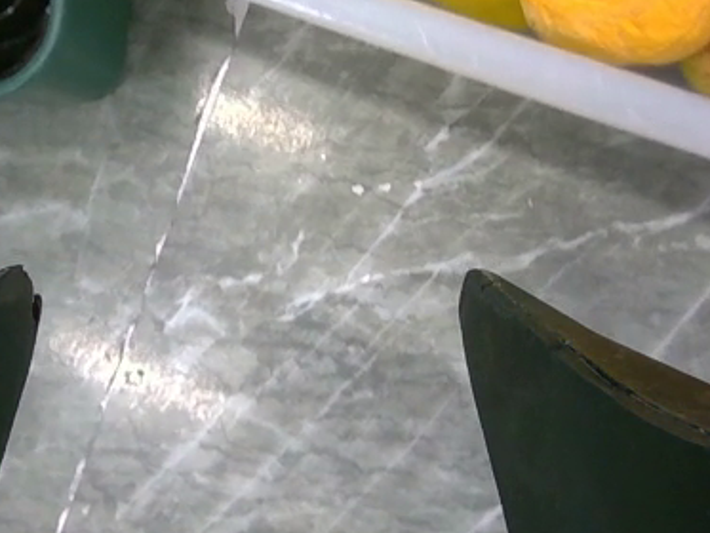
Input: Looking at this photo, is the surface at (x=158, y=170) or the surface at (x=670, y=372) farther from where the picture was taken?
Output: the surface at (x=158, y=170)
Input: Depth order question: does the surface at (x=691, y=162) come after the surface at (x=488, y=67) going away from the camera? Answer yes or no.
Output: yes
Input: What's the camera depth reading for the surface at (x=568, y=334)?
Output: 11.3 cm
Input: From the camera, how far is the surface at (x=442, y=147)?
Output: 29.8 cm
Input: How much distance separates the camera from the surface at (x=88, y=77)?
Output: 25.9 cm
